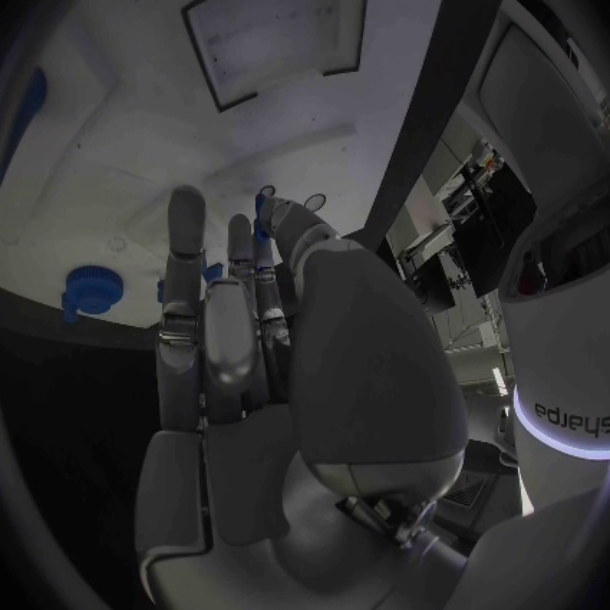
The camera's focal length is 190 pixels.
What's the z-distance of the spot at x=393, y=234 from the camera? Answer: 131.5 cm.
Which has the lower depth value, the spot at x=330, y=92 or the spot at x=447, y=297? Answer: The spot at x=330, y=92.
Let me know the depth of the spot at x=270, y=92. Answer: 7.4 cm.
Of the spot at x=468, y=330 and the spot at x=185, y=122, which one is farther from the camera? Answer: The spot at x=468, y=330.
What's the z-distance of the spot at x=145, y=299 from the camera? Answer: 18.7 cm.
Please compute the straight-line distance between the spot at x=447, y=297 and the spot at x=145, y=299. Answer: 162.0 cm.
I'm wondering how far the spot at x=185, y=122 is from the spot at x=468, y=330. Answer: 419.5 cm.
